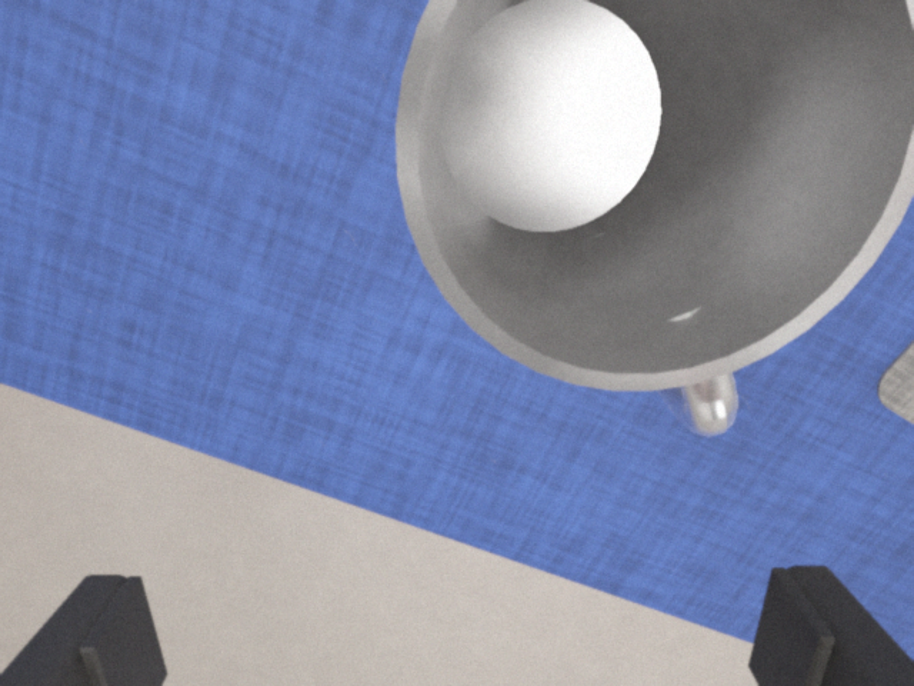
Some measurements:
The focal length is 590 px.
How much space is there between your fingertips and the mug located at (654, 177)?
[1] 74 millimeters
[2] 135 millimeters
[2] 135 millimeters

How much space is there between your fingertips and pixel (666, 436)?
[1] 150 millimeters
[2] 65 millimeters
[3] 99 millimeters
[1] 150 millimeters

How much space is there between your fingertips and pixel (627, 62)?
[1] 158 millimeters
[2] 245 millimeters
[1] 158 millimeters

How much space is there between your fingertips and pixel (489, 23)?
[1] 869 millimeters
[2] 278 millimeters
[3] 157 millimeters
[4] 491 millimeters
[3] 157 millimeters

